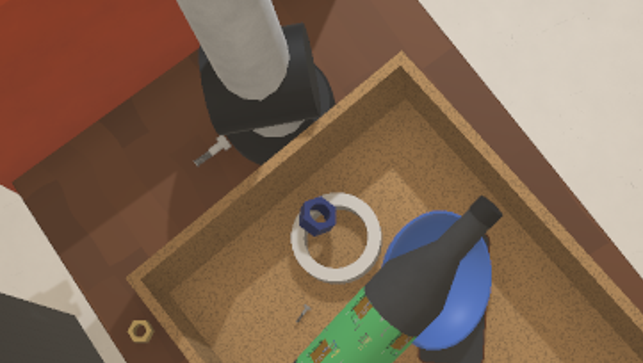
### Depth to the bottle at pixel (378, 324), please.
a) 0.39 meters
b) 0.24 meters
c) 1.03 meters
d) 0.64 meters
c) 1.03 meters

### Depth to the nut at pixel (323, 209), please.
a) 1.21 meters
b) 0.55 meters
a) 1.21 meters

### Depth to the spot at pixel (312, 230), please.
a) 0.55 meters
b) 1.20 meters
c) 1.76 meters
d) 0.81 meters
b) 1.20 meters

### Depth to the spot at pixel (275, 93), please.
a) 0.28 meters
b) 1.12 meters
c) 0.56 meters
b) 1.12 meters

### Depth to the spot at pixel (310, 317), please.
a) 5.86 meters
b) 2.67 meters
c) 1.22 meters
d) 0.56 meters
c) 1.22 meters

### Depth to the spot at pixel (202, 315), please.
a) 0.39 meters
b) 0.22 meters
c) 1.24 meters
d) 0.70 meters
c) 1.24 meters

### Straight-line distance, the bottle at pixel (378, 324) to the nut at pixel (323, 209)?
a) 0.39 meters
b) 0.22 meters
b) 0.22 meters

